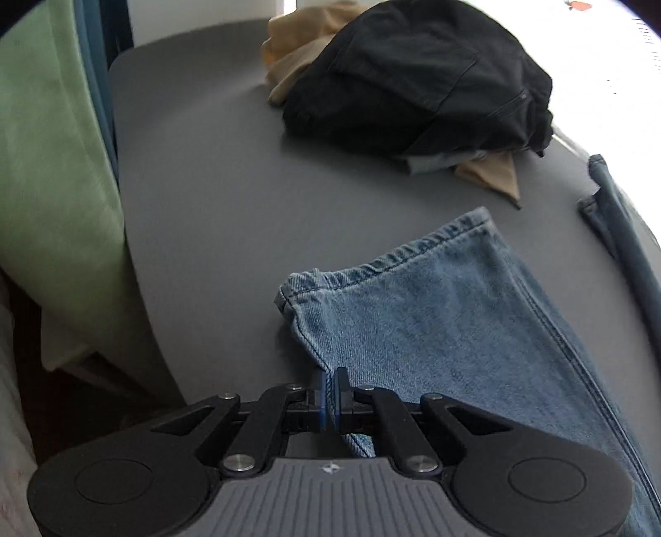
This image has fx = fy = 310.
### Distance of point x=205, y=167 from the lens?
approximately 304 millimetres

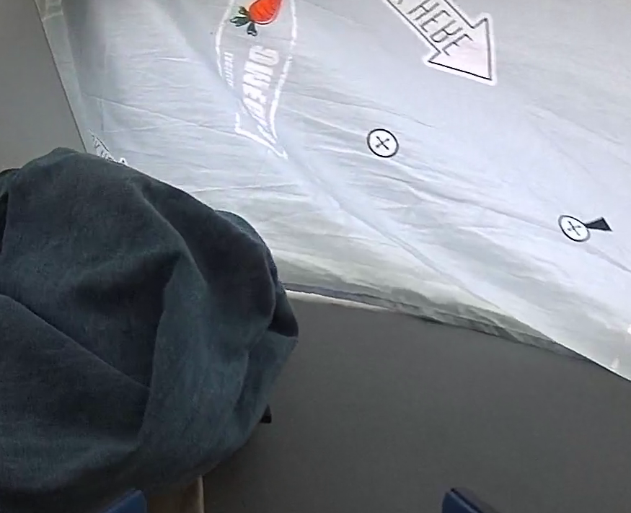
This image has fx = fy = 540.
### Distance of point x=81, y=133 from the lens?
approximately 668 millimetres

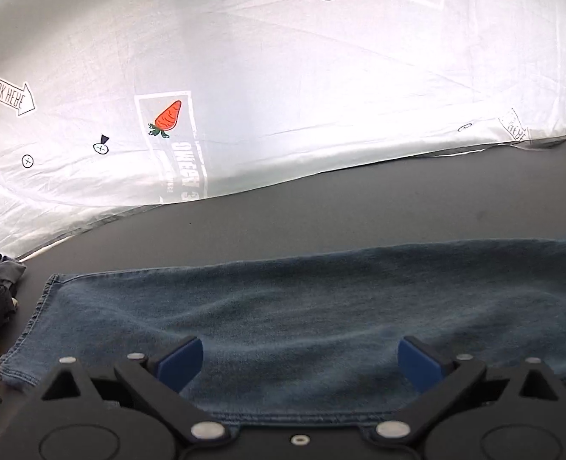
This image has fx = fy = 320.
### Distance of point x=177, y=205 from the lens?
approximately 531 millimetres

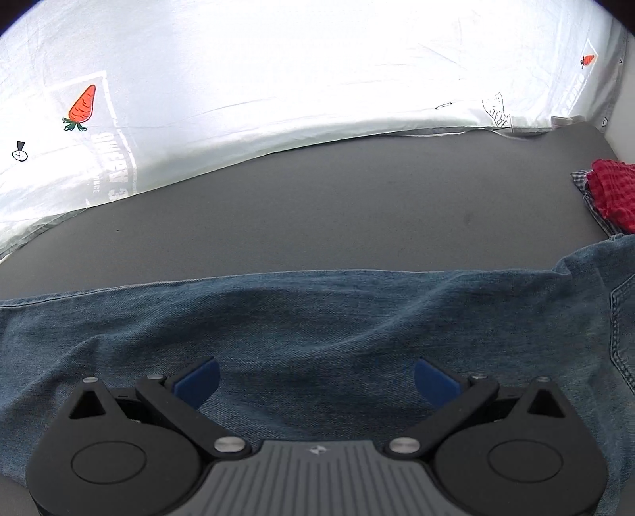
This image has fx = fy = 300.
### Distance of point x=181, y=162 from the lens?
approximately 330 millimetres

